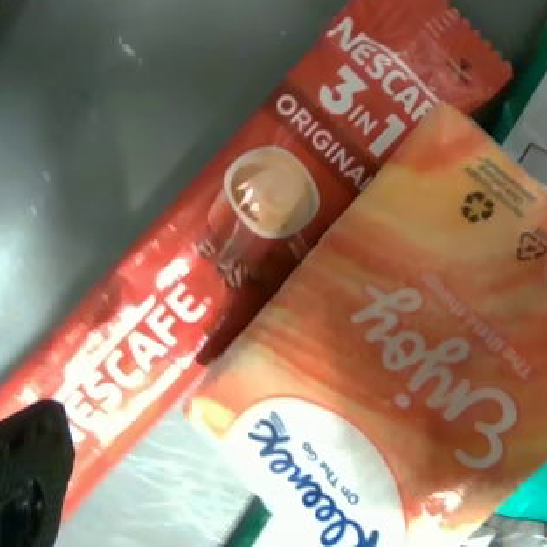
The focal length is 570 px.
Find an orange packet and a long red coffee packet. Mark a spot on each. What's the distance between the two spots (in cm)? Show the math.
Orange packet: pixel (458, 329), depth ≈ 9.5 cm
Long red coffee packet: pixel (399, 58), depth ≈ 10.8 cm
Offset in the image plane ≈ 5.0 cm
Depth offset = 10.8 − 9.5 = 1.3 cm
Straight-line distance = √(offset in the image plane² + depth offset²) = √(5.0² + 1.3²) = 5.2 cm
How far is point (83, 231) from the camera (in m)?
0.118
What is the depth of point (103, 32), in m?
0.111
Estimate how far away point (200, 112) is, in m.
0.115
